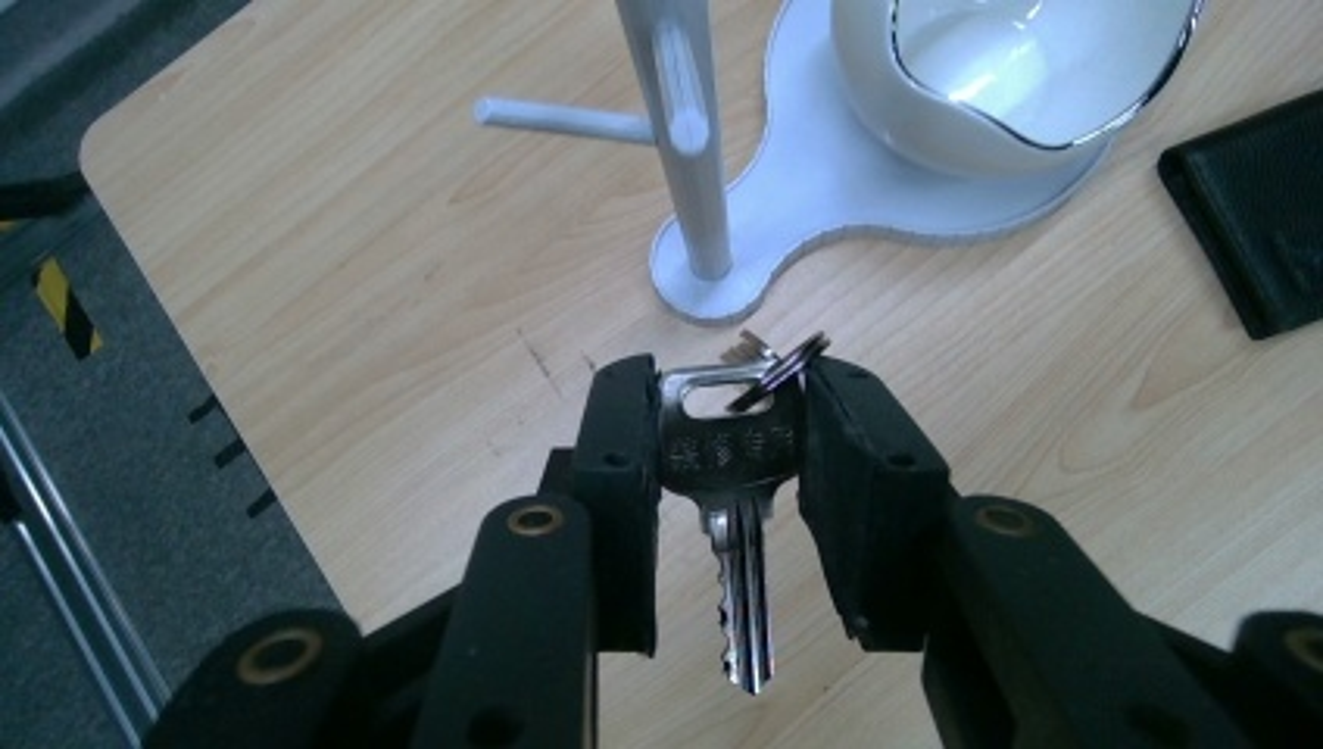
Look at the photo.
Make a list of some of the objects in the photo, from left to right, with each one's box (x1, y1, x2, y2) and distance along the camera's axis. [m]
1. white ceramic cup: [833, 0, 1201, 178], 0.313 m
2. black leather wallet: [1158, 91, 1323, 340], 0.296 m

